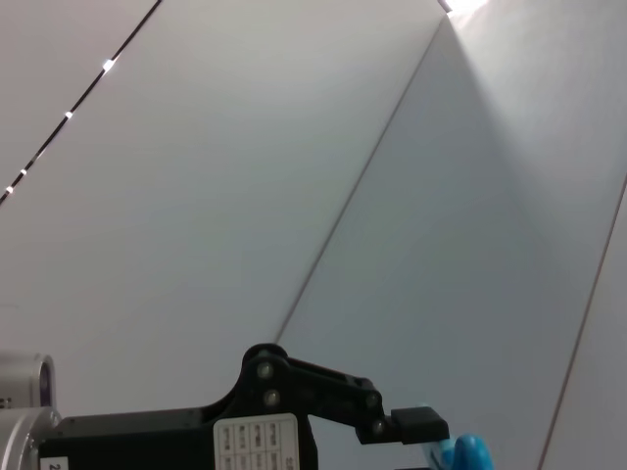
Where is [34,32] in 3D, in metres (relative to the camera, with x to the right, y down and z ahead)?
(-0.312, -0.223, 0.655)

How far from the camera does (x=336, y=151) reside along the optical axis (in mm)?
901

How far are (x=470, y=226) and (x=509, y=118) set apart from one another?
164 mm

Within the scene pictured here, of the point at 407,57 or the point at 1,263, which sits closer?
the point at 1,263

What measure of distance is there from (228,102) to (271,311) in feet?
0.965

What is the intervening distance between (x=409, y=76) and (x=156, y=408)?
642 millimetres

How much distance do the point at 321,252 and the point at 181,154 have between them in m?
0.254

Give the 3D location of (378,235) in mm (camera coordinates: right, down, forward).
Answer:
(80, -1, 815)

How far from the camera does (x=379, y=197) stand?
86.6 centimetres

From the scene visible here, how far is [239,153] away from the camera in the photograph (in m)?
0.807

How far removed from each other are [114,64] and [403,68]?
18.45 inches

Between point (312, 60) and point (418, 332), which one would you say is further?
point (312, 60)

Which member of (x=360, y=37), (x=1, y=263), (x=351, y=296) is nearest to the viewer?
(x=1, y=263)

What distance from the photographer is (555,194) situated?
0.633m

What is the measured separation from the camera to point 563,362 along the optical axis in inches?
20.37

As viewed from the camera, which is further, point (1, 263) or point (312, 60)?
point (312, 60)

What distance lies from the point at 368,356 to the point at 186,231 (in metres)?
0.280

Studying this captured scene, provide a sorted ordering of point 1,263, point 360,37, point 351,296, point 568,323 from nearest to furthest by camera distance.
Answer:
point 568,323
point 1,263
point 351,296
point 360,37

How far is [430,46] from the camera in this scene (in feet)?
3.312

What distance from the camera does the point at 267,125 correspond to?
32.74 inches

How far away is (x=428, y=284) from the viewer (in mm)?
693

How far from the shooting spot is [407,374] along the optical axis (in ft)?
2.091

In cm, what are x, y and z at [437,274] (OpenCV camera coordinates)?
(13.6, 4.5, 69.2)
